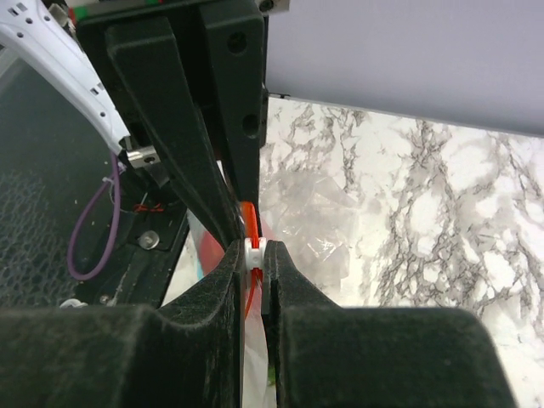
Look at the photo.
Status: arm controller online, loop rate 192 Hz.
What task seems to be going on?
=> The gripper seems to be handling a small white and orange piece near some clear plastic.
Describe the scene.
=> Black gripper fingers hold a small white and orange item above a marble-patterned surface, with clear plastic behind it. A larger black mechanical device with a white part and a purple cable is at the upper left. A plain pale grey area runs along the top right.
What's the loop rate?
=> 192 Hz
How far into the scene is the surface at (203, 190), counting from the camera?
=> 14.3 cm.
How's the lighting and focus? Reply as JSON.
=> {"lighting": "adequate indoor light", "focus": "slightly soft"}
